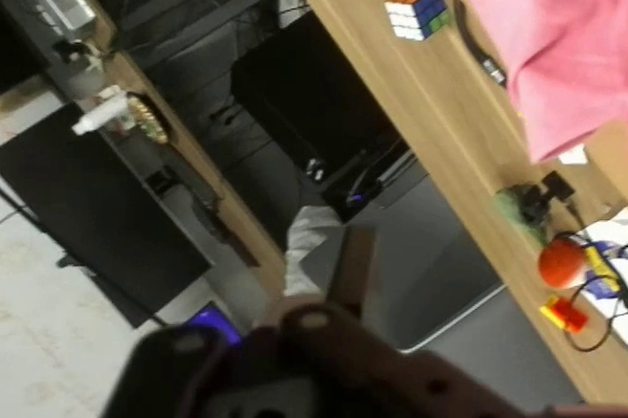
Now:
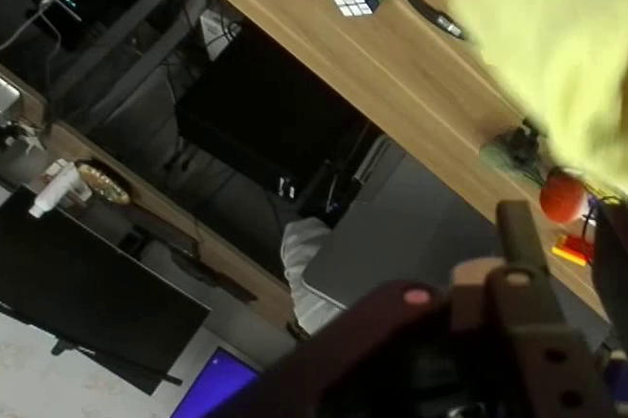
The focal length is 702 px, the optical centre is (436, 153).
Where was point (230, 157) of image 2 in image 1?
[270, 127]
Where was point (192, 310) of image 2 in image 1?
[197, 260]
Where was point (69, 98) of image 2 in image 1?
[139, 31]
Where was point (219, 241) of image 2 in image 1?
[239, 203]
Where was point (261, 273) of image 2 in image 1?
[269, 243]
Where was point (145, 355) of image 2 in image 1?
[140, 290]
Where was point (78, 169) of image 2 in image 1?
[127, 100]
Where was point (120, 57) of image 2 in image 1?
[196, 5]
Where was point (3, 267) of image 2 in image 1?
[36, 172]
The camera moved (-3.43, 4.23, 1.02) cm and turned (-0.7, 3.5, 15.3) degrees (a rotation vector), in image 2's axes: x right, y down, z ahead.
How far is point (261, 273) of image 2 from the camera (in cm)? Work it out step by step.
Match in image 1: (269, 243)
Lens distortion: small
With the camera's turn undone = (269, 243) rotated by (0.7, -3.5, -15.3) degrees = (253, 283)
Disparity in y = 283 - 273 = 10 px
Pixels from centre = 283 - 153 = 130 px
Depth = (focal length × move down - pixels from centre × move ahead) / disparity = (702 × 4.23 - 130 × 1.02) / 10 = (2969.46 - 132.6) / 10 = 2836.86 / 10 = 283.7 cm
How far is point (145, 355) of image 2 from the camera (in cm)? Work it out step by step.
Match in image 1: (140, 290)
Lens distortion: small
With the camera's turn undone = (140, 290) rotated by (0.7, -3.5, -15.3) degrees = (137, 365)
Disparity in y = 365 - 355 = 10 px
Pixels from centre = 365 - 153 = 212 px
Depth = (focal length × move down - pixels from centre × move ahead) / disparity = (702 × 4.23 - 212 × 1.02) / 10 = (2969.46 - 216.24) / 10 = 2753.22 / 10 = 275.3 cm
